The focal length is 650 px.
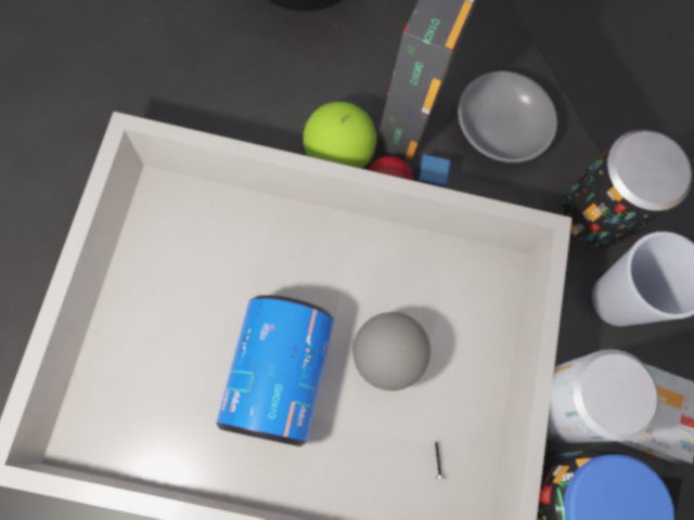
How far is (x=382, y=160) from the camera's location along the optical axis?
0.603 metres

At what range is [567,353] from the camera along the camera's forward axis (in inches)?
23.69

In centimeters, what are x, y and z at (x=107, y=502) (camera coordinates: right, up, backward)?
(-17.0, -17.2, -47.1)

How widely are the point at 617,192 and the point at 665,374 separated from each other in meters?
0.174

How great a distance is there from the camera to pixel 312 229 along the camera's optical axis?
2.022 feet

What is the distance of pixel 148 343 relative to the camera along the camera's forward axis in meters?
0.576

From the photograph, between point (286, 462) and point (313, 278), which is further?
point (313, 278)

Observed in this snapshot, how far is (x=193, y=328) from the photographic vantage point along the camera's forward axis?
0.582m

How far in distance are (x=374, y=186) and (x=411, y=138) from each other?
0.079 metres

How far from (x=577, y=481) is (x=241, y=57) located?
497 mm

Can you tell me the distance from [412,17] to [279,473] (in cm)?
38.0

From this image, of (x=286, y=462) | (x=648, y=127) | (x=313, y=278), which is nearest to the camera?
(x=286, y=462)

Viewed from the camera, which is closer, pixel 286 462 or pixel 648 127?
pixel 286 462

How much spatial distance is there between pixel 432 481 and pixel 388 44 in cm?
43.5

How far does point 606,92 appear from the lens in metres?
0.997

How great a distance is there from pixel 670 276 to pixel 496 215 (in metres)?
0.173

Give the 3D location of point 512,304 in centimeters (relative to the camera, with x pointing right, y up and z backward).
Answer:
(15.5, -4.2, -60.8)

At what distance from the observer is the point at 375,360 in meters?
0.525

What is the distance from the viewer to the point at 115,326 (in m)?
0.578

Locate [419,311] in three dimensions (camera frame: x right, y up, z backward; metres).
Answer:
(0.066, -0.047, -0.601)

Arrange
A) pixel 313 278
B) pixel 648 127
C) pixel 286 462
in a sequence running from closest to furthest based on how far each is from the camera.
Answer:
pixel 286 462 < pixel 313 278 < pixel 648 127

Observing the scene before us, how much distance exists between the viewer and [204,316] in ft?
1.922
